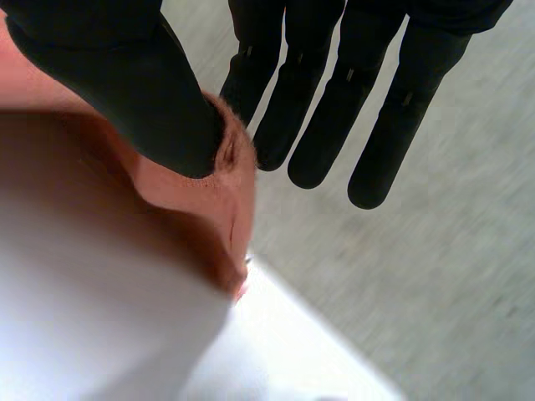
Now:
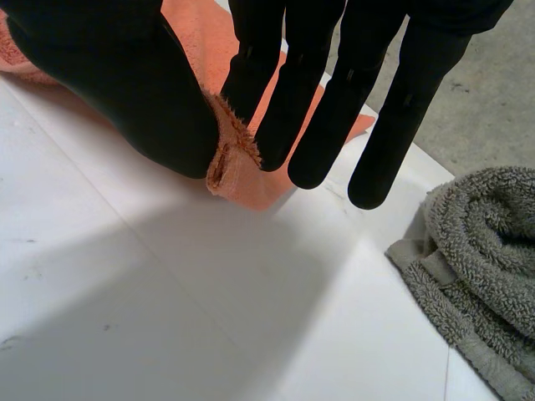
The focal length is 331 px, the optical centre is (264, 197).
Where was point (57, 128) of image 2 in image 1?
out of view
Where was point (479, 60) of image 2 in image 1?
[352, 241]
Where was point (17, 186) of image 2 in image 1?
out of view
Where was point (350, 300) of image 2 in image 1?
out of view
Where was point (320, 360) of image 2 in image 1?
out of view
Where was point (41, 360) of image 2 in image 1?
out of view
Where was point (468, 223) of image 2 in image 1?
out of view
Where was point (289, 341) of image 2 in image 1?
out of view
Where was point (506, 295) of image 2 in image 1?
out of view
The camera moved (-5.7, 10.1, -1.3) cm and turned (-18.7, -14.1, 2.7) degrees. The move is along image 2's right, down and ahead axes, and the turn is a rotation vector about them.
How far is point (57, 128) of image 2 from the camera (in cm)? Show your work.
Match in image 1: out of view, so can't triangulate
Depth by eye ≈ 15.5 cm
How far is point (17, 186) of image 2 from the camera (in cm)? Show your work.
Match in image 1: out of view, so can't triangulate
Depth by eye ≈ 12.3 cm
